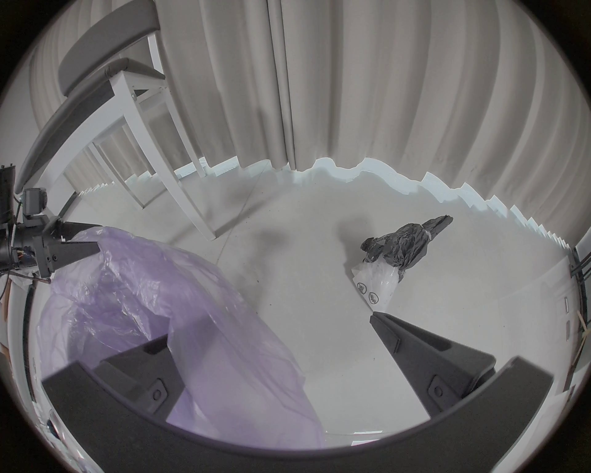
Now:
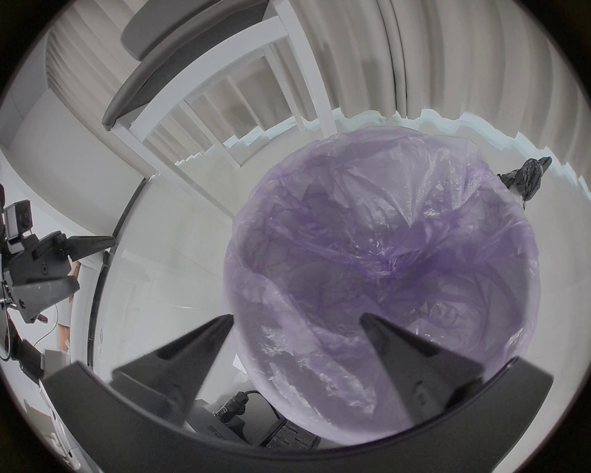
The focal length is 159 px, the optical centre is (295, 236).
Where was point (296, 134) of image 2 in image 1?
[196, 179]
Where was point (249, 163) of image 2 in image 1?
[150, 206]
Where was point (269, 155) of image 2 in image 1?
[167, 200]
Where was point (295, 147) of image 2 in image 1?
[189, 195]
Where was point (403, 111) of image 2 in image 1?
[292, 164]
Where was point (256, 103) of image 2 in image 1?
[165, 143]
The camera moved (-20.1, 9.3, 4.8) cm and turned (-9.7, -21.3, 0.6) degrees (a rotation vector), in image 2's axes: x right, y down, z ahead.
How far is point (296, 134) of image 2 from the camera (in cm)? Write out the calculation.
In image 1: (196, 179)
Lens distortion: too large to triangulate
Depth by eye ≈ 63.6 cm
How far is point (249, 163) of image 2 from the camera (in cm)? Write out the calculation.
In image 1: (150, 206)
Lens distortion: too large to triangulate
Depth by eye ≈ 66.8 cm
